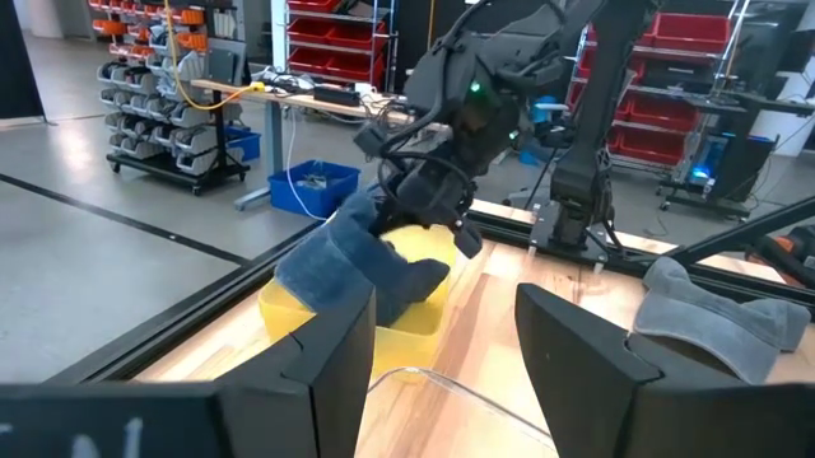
In the wrist view, the vertical jog that puts the tool tip in line with the yellow bin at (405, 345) is 17.8 cm down.
The forward offset of the yellow bin from the gripper's fingertips along the gripper's pointing direction is 23.3 cm.
Measured sideways from the fingers, the position of the yellow bin is 1.6 cm to the left.
